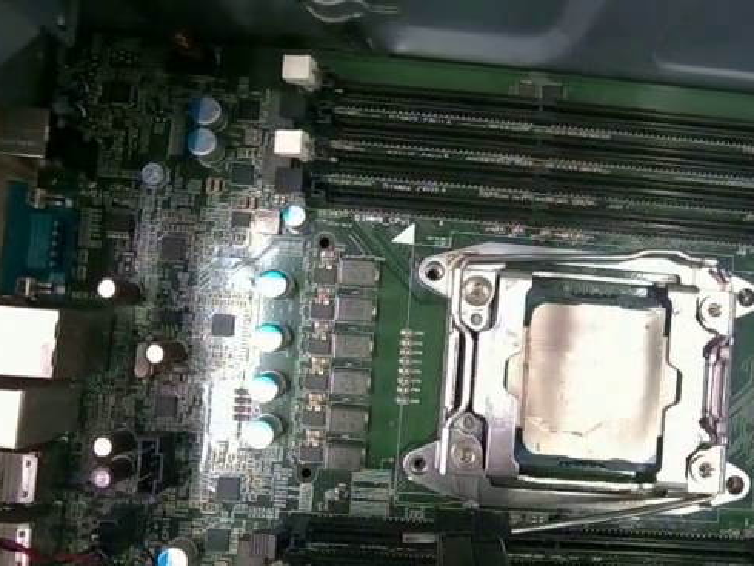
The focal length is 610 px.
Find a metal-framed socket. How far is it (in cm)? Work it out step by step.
Position in the image: (465, 329)
Edges: (443, 382), (727, 398)
Apparent span = √((727 - 443)² + (398 - 382)²) = 284 px
True span ≈ 8.4 cm
Depth = focal length · true span / apparent span = 610 · 8.4 / 284 = 18.0 cm
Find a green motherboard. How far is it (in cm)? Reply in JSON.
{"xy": [220, 142], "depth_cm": 17.5}
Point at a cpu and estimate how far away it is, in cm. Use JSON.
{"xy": [596, 385], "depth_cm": 17.4}
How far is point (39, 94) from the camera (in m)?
0.170
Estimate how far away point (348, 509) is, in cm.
17.7
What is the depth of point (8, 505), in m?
0.158
